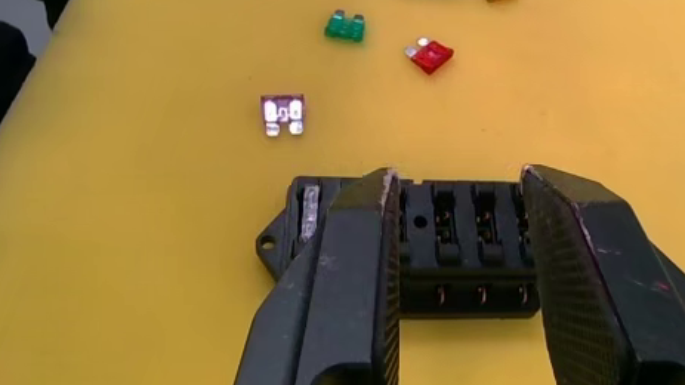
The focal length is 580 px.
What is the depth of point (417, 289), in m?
0.193
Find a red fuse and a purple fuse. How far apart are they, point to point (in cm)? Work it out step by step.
Red fuse: at (428, 55), depth ≈ 27.1 cm
Purple fuse: at (280, 108), depth ≈ 24.1 cm
Gap across the image ≈ 6.8 cm
Depth gap = 27.1 - 24.1 = 3.0 cm
Straight-line distance = sqrt(gap across the image^2 + depth gap^2) = sqrt(6.8^2 + 3.0^2) = 7.4 cm
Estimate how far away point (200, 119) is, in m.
0.235
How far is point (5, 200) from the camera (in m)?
0.203
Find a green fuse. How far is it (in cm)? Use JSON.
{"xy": [342, 27], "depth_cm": 27.2}
